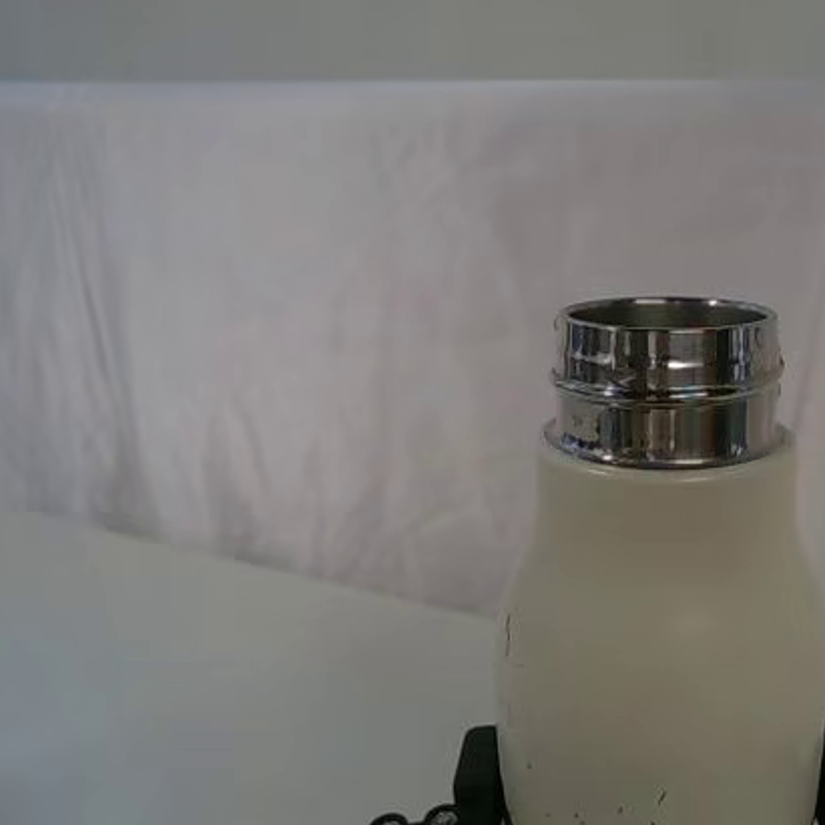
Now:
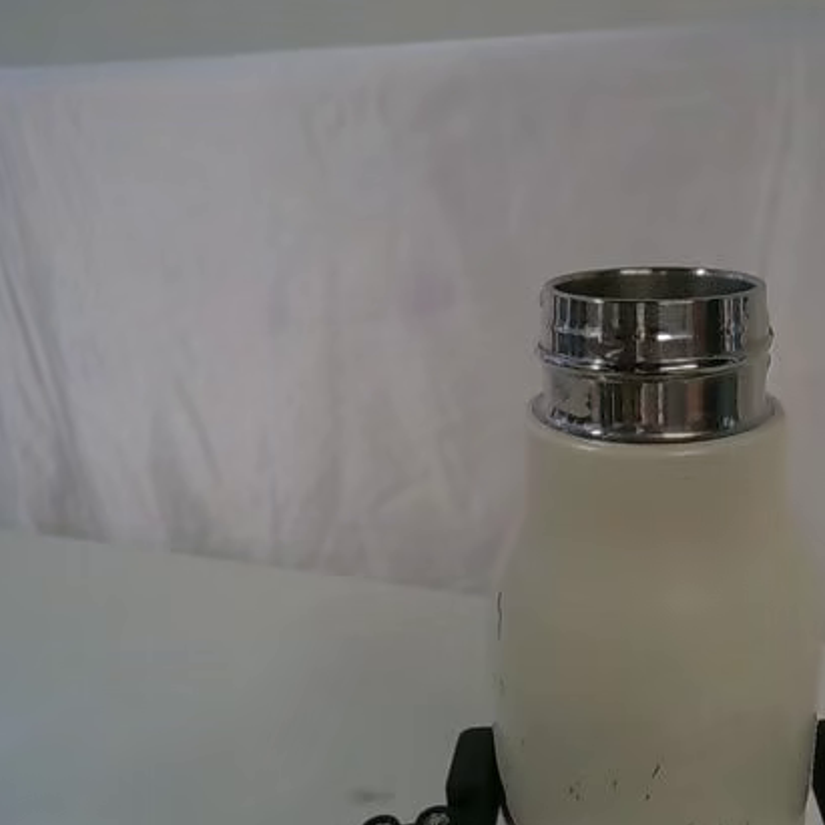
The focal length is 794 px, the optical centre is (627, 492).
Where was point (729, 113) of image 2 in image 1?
[790, 170]
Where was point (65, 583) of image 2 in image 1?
[115, 581]
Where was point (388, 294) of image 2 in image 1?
[442, 322]
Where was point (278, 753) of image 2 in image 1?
[307, 775]
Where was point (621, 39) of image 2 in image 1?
[687, 91]
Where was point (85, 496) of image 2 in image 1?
[139, 492]
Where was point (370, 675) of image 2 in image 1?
[400, 700]
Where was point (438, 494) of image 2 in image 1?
[477, 519]
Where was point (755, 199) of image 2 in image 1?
[811, 256]
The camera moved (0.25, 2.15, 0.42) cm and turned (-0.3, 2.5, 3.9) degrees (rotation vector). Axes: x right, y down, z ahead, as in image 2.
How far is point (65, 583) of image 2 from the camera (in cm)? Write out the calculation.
In image 1: (115, 581)
Lens distortion: small
Without the rotation = (115, 581) rotated by (0.3, -2.5, -3.9) degrees = (72, 616)
Parallax in y = 616 - 583 = 33 px
Pixels from centre = 616 - 492 = 124 px
Depth = (focal length * move down - pixels from centre * move ahead) / parallax = (794 * 2.15 - 124 * 0.42) / 33 = (1707.1 - 52.08) / 33 = 1655.02 / 33 = 50.2 cm
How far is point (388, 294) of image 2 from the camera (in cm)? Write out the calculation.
In image 1: (442, 322)
Lens distortion: small
Without the rotation = (442, 322) rotated by (0.3, -2.5, -3.9) degrees = (393, 330)
Parallax in y = 330 - 294 = 36 px
Pixels from centre = 330 - 492 = -162 px
Depth = (focal length * move down - pixels from centre * move ahead) / parallax = (794 * 2.15 - (-162) * 0.42) / 36 = (1707.1 - (-68.04)) / 36 = 1775.14 / 36 = 49.3 cm
